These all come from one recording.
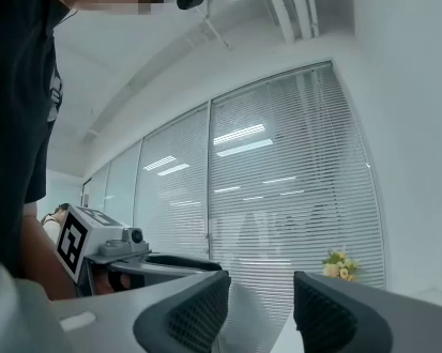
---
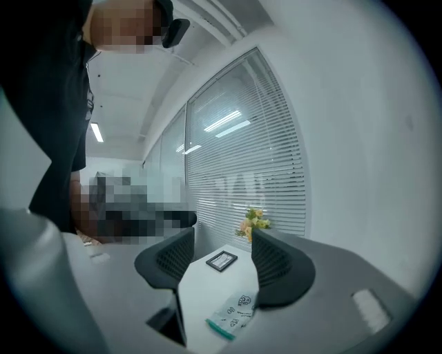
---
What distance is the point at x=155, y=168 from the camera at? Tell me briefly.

87.0 in, roughly.

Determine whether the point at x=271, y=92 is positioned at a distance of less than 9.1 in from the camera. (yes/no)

no

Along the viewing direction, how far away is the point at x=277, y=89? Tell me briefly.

Depth: 20.2 in.

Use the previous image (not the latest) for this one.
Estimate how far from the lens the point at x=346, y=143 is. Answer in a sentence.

The point at x=346, y=143 sits about 31.0 in away.

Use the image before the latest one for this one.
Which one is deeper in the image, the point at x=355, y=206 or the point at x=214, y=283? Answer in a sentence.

The point at x=355, y=206 is farther.

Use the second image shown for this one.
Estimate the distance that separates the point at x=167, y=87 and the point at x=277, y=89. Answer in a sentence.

My estimate is 107.8 in.

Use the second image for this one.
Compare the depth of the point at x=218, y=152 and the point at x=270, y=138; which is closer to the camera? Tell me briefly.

Should be the point at x=270, y=138.

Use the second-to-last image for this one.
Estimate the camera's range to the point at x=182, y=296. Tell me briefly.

Looks like 2.5 in.

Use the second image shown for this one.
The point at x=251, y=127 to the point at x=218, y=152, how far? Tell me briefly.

About 12.9 in, straight-line.

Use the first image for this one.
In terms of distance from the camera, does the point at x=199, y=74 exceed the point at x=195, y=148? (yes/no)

yes

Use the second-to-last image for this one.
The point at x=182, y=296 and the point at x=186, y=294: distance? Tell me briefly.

Best guess: 0.1 in.

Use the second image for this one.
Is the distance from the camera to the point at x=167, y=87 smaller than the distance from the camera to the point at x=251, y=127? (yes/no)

no

